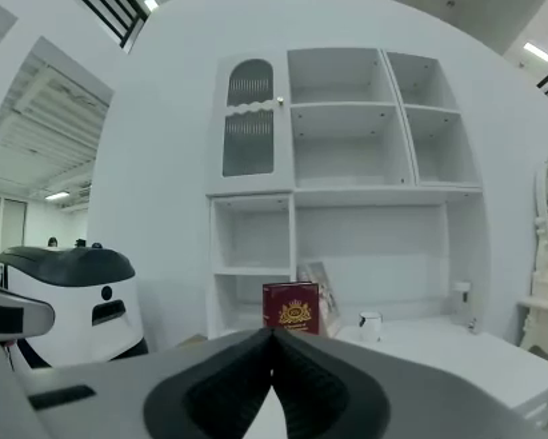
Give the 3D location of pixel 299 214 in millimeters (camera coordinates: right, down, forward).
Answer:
(114, -24, 895)

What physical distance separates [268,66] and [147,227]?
1021 mm

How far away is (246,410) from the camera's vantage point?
7.2 centimetres

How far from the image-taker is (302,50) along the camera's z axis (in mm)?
731

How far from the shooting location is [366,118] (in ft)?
2.395

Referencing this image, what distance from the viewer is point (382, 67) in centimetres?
67.7

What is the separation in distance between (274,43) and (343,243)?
1.266m

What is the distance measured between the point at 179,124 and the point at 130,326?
1098mm

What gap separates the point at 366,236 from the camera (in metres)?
0.830

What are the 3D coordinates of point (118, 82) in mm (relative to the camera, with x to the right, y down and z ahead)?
(-1380, -1242, 1329)

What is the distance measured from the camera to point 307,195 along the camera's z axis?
0.689 meters

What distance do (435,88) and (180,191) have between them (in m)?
1.370

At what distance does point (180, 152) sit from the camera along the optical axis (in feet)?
3.444

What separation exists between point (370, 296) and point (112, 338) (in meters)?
1.074

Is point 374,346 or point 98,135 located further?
point 98,135

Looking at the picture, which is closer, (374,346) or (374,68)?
(374,346)

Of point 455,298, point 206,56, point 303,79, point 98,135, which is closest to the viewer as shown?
point 455,298

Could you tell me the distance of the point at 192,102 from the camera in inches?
42.80

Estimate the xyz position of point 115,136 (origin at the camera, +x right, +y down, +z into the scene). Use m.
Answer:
(-1.164, -0.622, 1.201)

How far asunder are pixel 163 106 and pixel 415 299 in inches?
70.51

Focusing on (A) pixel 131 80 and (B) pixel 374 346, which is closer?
(B) pixel 374 346

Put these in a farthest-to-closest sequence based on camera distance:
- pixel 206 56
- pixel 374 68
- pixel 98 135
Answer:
pixel 98 135 > pixel 206 56 > pixel 374 68

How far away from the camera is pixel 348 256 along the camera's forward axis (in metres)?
0.831
